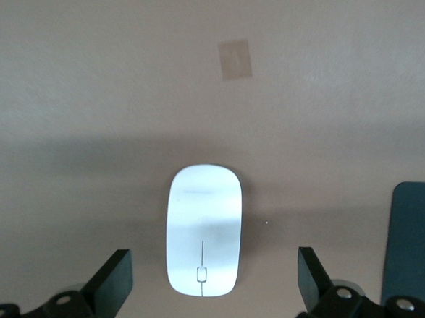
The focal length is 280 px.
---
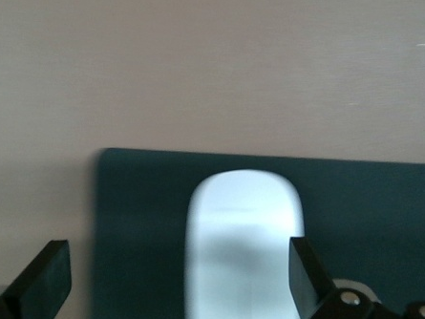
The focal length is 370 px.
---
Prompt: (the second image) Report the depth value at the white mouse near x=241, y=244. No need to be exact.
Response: 20 cm.

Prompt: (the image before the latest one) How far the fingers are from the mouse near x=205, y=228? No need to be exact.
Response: 6 cm.

